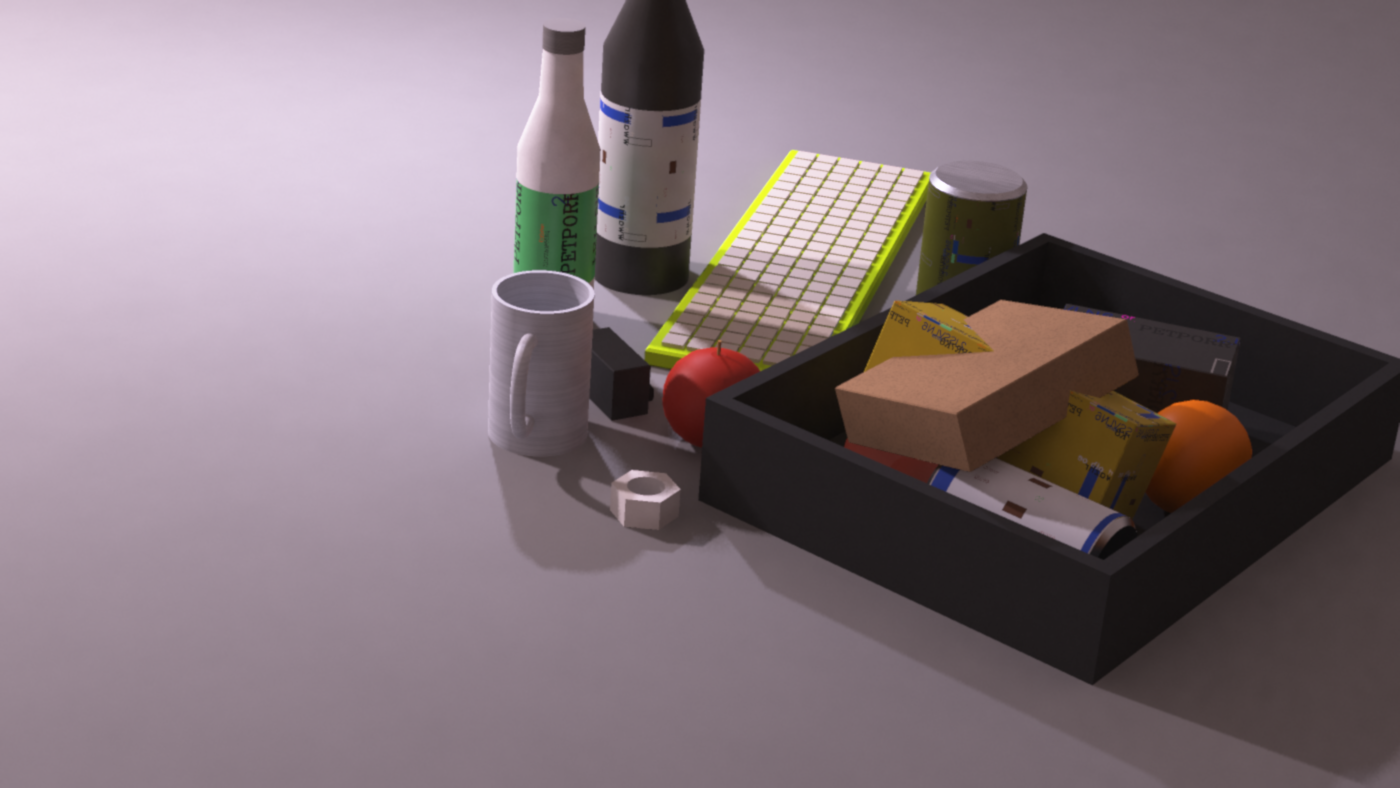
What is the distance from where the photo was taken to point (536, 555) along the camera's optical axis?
1.48 m

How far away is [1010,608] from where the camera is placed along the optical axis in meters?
1.41

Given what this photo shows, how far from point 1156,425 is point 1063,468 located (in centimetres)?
6.5

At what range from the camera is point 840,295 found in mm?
1818

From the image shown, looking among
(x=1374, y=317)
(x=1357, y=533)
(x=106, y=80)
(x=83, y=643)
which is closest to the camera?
(x=83, y=643)

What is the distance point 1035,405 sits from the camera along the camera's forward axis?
4.802 ft

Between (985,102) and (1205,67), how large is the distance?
28.0cm

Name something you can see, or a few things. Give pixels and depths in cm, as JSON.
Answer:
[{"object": "keyboard", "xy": [797, 261], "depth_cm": 187.7}, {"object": "box", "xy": [988, 387], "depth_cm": 145.2}]

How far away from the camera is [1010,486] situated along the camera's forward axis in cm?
144.7

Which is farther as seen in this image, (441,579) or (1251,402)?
(1251,402)

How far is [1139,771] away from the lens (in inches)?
51.89

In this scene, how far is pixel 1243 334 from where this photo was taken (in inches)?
67.11

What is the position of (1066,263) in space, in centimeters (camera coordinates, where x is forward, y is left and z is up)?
(178.4, -27.4, 9.7)

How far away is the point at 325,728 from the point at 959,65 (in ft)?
4.16

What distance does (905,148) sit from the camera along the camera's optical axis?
215.4 centimetres

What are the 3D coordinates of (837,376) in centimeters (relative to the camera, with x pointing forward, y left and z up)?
(161.6, -9.3, 1.2)

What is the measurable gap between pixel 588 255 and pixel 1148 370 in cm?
41.2

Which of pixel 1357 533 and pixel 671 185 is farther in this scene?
pixel 671 185
